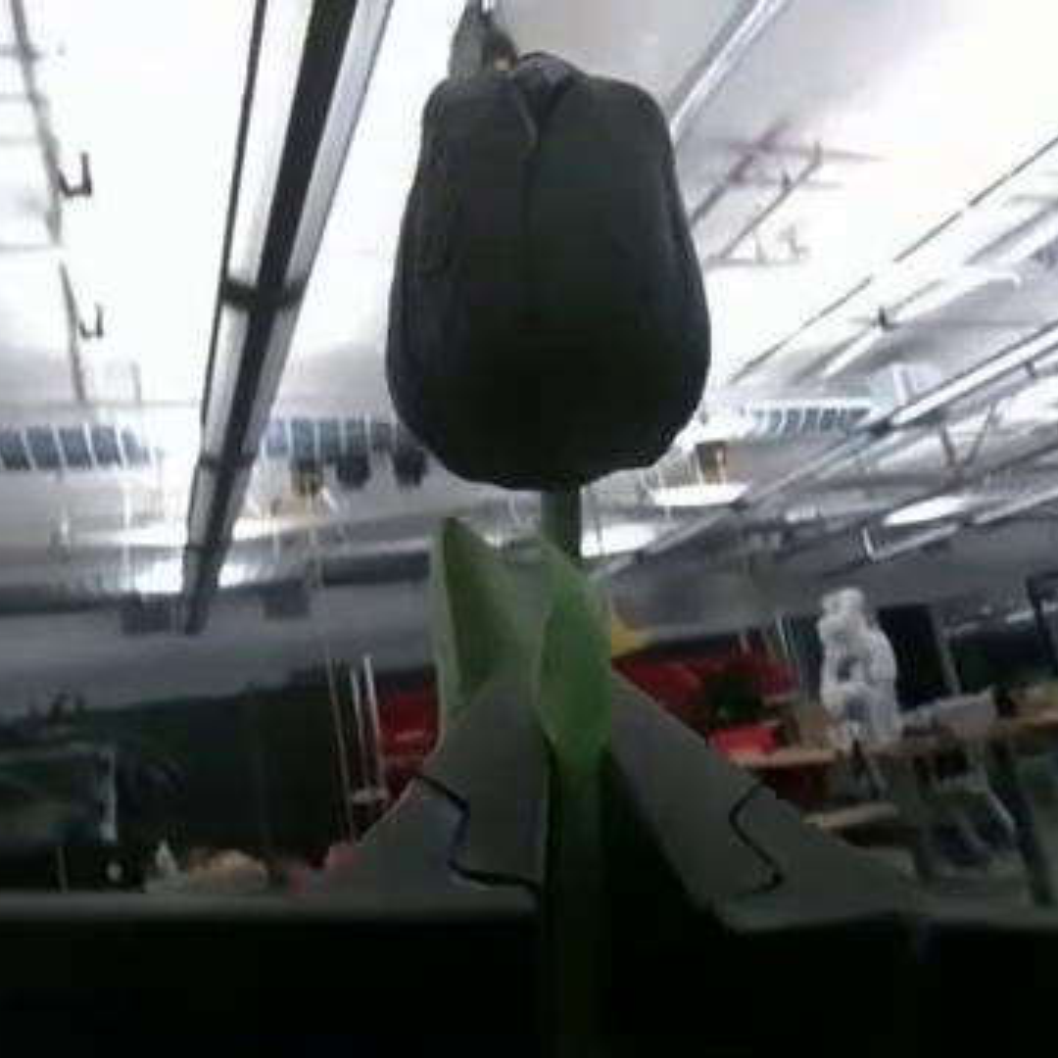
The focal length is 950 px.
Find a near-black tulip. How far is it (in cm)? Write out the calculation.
Position in the image: (542, 265)
Edge pixels: (395, 271), (700, 271)
Apparent size = 700 - 395 = 305 px
Real size ≈ 3.1 cm
Distance from the camera = focal length × real size / apparent size = 950 × 3.1 / 305 = 9.7 cm
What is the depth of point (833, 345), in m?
4.85
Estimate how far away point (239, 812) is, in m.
4.46
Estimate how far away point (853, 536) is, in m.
5.61
